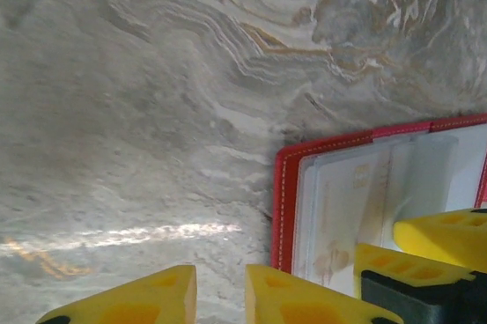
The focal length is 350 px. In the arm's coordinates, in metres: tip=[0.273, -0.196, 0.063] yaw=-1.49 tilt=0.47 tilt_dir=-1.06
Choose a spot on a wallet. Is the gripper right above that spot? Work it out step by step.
Wallet: pixel (343, 187)
Spot straight below the gripper: (166, 212)
Offset right in the image ~ 0.086 m
Offset up in the image ~ -0.001 m
Image right, in the arm's axes = (cos(yaw), sin(yaw)) = (cos(-1.49), sin(-1.49)) = (0.081, -0.997)
Image up, in the arm's axes = (-sin(yaw), cos(yaw)) = (0.997, 0.081)
Move = offset right * image right + offset up * image up = 0.086 * (0.081, -0.997) + (-0.001) * (0.997, 0.081) = (0.006, -0.086) m
New position = tip + move = (0.273, -0.196) + (0.006, -0.086) = (0.279, -0.282) m
Distance to move = sqrt(0.006**2 + (-0.086)**2) = 0.086 m
Lined up (within 0.02 m)? 0.086 >= 0.02, so no
